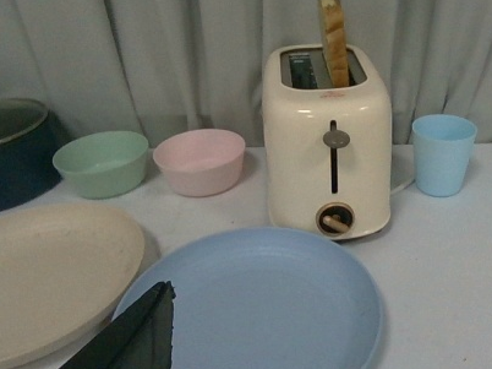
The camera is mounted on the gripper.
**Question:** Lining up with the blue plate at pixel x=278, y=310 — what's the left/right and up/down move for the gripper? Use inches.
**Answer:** Left by 1.6 inches and down by 10.0 inches.

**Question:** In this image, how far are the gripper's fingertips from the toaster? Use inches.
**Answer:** 13.7 inches.

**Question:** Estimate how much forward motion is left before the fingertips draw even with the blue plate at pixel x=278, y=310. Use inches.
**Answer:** 9.6 inches.

